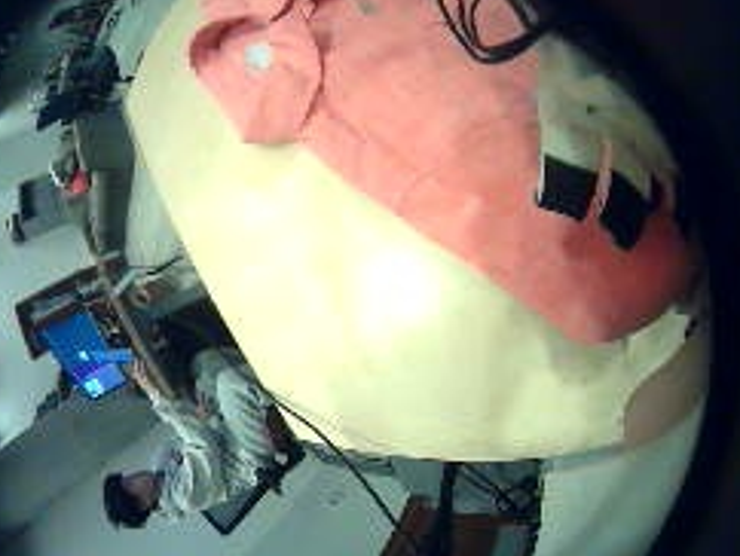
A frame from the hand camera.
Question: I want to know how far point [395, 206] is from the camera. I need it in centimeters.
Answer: About 15.7 cm.

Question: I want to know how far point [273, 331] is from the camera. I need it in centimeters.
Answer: About 25.2 cm.

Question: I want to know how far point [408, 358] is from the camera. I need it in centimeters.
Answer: About 19.1 cm.

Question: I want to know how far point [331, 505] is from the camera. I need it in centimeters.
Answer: About 112.0 cm.

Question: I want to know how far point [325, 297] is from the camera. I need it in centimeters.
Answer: About 20.6 cm.

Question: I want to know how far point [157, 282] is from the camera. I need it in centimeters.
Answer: About 183.7 cm.

